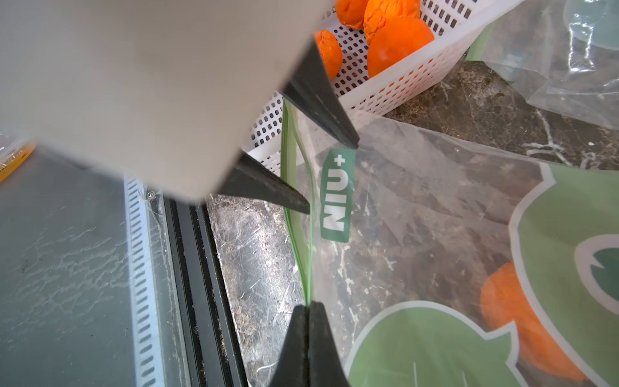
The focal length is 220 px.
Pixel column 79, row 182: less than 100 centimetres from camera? yes
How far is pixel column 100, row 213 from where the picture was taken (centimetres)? 35.5 centimetres
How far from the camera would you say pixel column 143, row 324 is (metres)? 0.273 metres
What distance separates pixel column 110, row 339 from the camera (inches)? 10.9 inches
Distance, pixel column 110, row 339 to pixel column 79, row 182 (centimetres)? 28.0 centimetres
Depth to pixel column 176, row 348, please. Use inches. 9.9 inches
